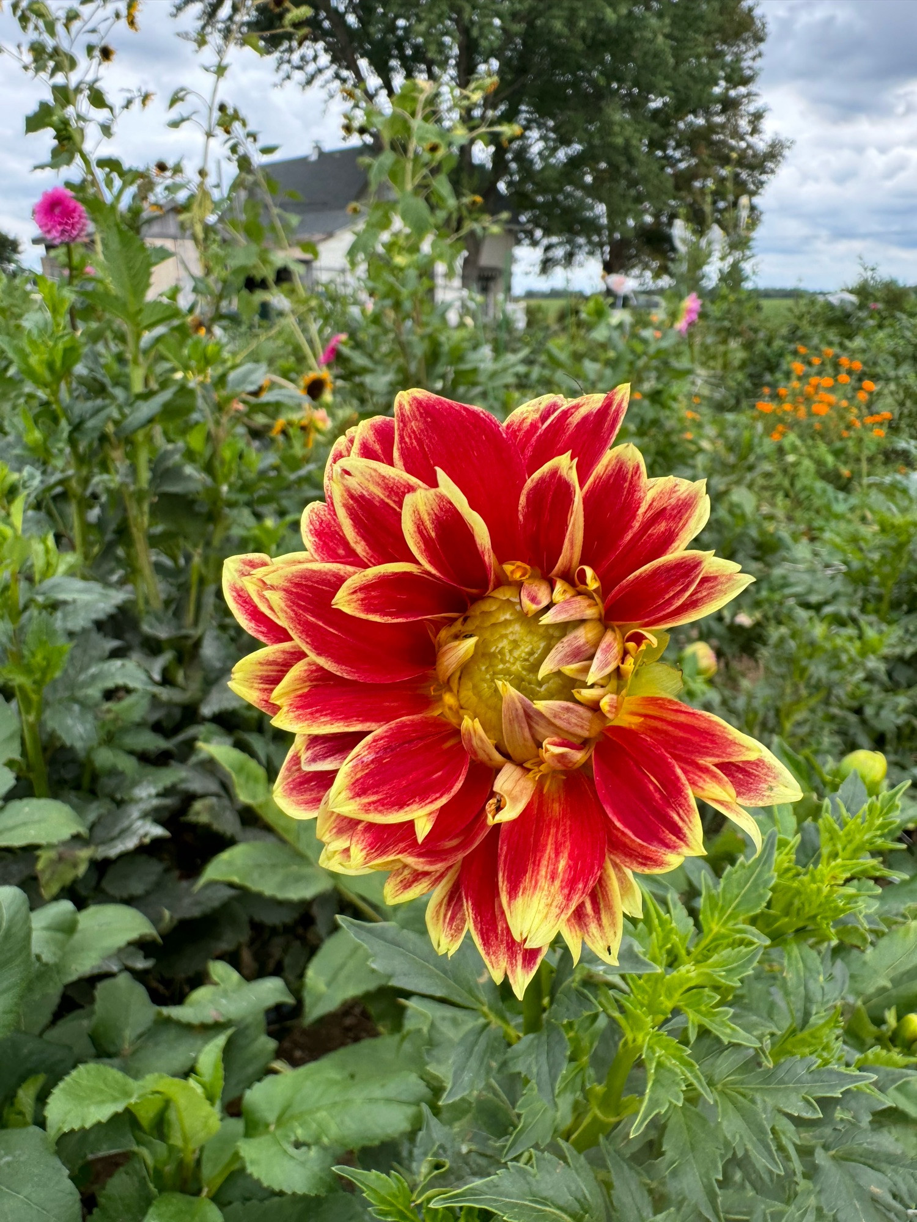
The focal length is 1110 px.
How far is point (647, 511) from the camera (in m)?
0.26
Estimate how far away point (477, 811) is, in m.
0.26
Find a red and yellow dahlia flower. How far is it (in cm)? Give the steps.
Location: (497, 669)
Endpoints: (414, 391), (576, 953)
Size in the image = √((576 − 414)² + (953 − 391)²) = 585 px
Real size ≈ 13.9 cm
Distance from the camera = focal length × real size / size in the image = 1110 × 13.9 / 585 = 26.4 cm
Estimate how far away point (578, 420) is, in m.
0.27
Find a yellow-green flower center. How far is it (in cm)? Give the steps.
Location: (506, 660)
Endpoints: (499, 748), (511, 599)
Size in the image = √((511 − 499)² + (748 − 599)²) = 149 px
Real size ≈ 3.7 cm
Distance from the camera = focal length × real size / size in the image = 1110 × 3.7 / 149 = 27.6 cm
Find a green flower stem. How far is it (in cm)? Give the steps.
Location: (606, 1100)
Endpoints: (581, 1151), (633, 1043)
Size in the image = √((633 − 581)² + (1151 − 1043)²) = 120 px
Real size ≈ 3.4 cm
Distance from the camera = focal length × real size / size in the image = 1110 × 3.4 / 120 = 31.4 cm
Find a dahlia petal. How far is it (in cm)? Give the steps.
Location: (550, 856)
Endpoints: (523, 943), (578, 771)
Size in the image = √((578 − 523)² + (943 − 771)²) = 181 px
Real size ≈ 4.1 cm
Distance from the camera = focal length × real size / size in the image = 1110 × 4.1 / 181 = 25.1 cm
